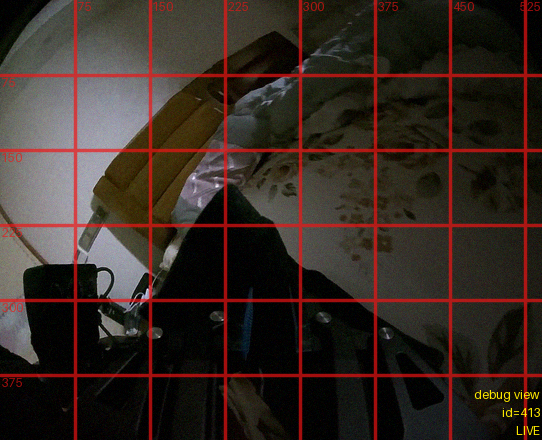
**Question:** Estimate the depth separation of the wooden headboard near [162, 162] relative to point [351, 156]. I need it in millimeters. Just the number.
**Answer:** 552

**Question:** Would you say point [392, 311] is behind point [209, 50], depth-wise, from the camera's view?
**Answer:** no

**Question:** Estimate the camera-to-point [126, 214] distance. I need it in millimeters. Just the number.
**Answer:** 887

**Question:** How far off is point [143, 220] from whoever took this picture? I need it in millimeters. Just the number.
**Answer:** 927

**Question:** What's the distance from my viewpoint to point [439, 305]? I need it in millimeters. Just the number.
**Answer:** 133

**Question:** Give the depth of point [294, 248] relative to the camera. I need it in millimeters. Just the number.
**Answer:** 354

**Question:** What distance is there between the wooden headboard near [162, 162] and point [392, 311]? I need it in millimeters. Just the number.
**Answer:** 1112

